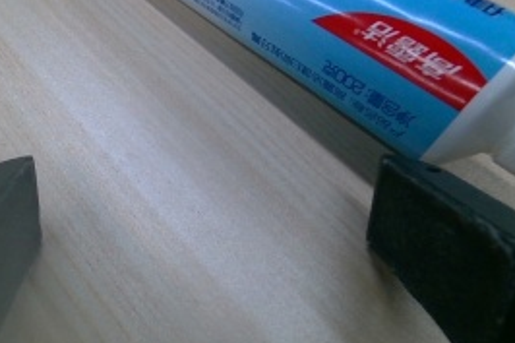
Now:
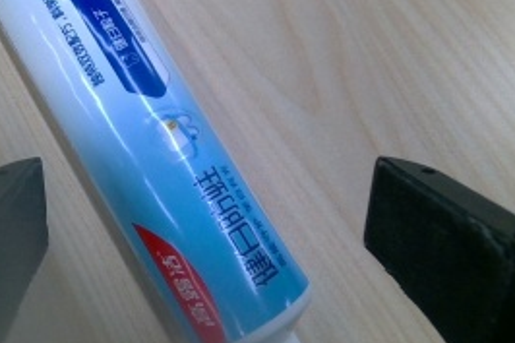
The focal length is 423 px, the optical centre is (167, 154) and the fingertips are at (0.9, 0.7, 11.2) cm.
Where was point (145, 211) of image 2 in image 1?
out of view
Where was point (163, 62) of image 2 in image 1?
out of view
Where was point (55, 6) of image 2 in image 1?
out of view
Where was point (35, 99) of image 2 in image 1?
[153, 0]
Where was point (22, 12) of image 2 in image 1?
out of view
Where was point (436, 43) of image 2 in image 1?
out of view
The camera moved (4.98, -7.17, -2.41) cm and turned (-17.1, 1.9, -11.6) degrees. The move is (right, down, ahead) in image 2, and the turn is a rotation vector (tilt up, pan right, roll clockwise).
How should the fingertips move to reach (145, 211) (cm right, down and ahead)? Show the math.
In image 1: out of view, so can't triangulate
Estimated depth: about 11.1 cm
Right of the camera = (x - centre x) * depth / focal length = (145 - 167) * 11.1 / 423 = -0.6 cm
Down from the camera = (y - centre y) * depth / focal length = (211 - 154) * 11.1 / 423 = 1.5 cm
Offset = (right, down, depth) - fingertips = (-0.6, 1.5, 11.1) - (0.9, 0.7, 11.2) = (-1.5, 0.8, -0.1) cm
Between the fingers? yes
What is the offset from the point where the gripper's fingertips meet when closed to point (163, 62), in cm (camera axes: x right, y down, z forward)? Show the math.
In image 1: out of view, so can't triangulate
Estimated depth: about 12.2 cm
Right of the camera = (x - centre x) * depth / focal length = (163 - 167) * 12.2 / 423 = -0.1 cm
Down from the camera = (y - centre y) * depth / focal length = (62 - 154) * 12.2 / 423 = -2.7 cm
Offset = (right, down, depth) - fingertips = (-0.1, -2.7, 12.2) - (0.9, 0.7, 11.2) = (-1.0, -3.4, 1.0) cm
Between the fingers? no
